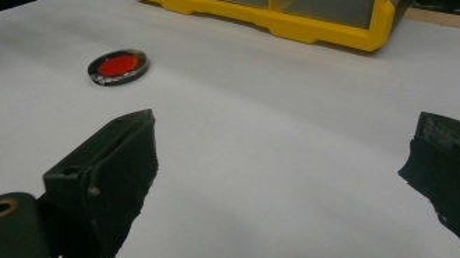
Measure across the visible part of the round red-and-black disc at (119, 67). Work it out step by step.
Actual size ~ 5.9 cm
Opposite edges: (90, 75), (148, 60)
Apparent size = sqrt((148 - 90)**2 + (75 - 60)**2) = 60 px
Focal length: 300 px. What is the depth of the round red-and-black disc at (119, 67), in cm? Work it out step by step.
Depth = focal length * actual size / apparent size = 300 * 5.9 / 60 = 29.5 cm
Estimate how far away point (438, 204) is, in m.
0.081
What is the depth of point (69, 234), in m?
0.063
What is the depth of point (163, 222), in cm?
18.4
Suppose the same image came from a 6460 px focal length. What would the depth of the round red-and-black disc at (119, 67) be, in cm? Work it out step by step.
Depth = focal length * actual size / apparent size = 6460 * 5.9 / 60 = 635.2 cm
